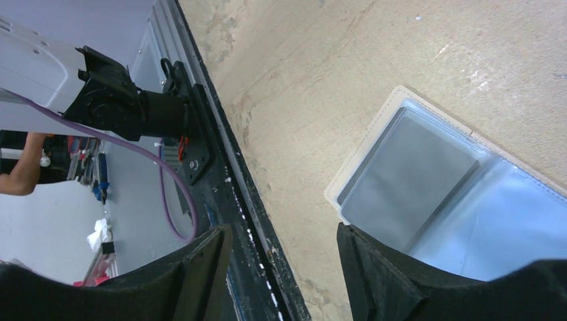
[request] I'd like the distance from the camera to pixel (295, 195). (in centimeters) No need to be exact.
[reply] 27 centimeters
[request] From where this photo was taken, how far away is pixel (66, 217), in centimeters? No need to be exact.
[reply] 242 centimeters
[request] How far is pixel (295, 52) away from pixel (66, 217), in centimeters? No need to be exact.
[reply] 290 centimeters
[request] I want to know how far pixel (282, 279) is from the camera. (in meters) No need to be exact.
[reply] 0.29 meters
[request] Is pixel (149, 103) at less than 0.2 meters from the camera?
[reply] no
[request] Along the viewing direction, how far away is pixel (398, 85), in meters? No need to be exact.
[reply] 0.20 meters
